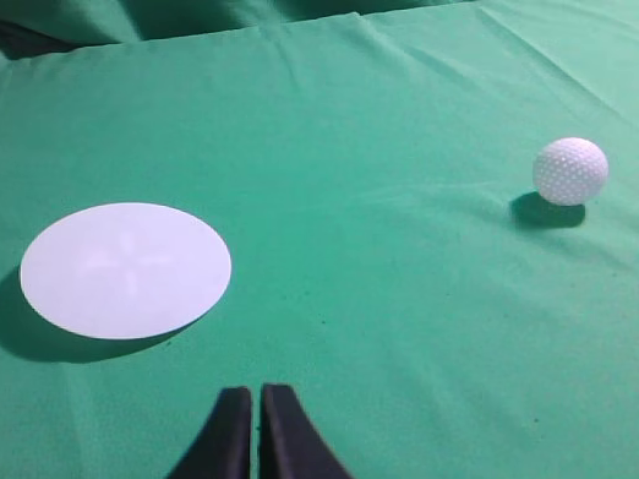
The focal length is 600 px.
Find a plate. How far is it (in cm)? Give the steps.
Location: (126, 268)
Edge pixels: (20, 271), (230, 271)
Apparent span = 230 - 20 = 210 px
Real span: about 11.7 cm
Depth = focal length * real span / apparent span = 600 * 11.7 / 210 = 33.4 cm
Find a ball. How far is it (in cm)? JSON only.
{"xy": [569, 168], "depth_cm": 34.6}
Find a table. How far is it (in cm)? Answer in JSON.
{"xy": [383, 306], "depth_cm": 31.6}
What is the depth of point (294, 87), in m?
0.536
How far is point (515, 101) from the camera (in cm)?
48.1
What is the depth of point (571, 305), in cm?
30.6
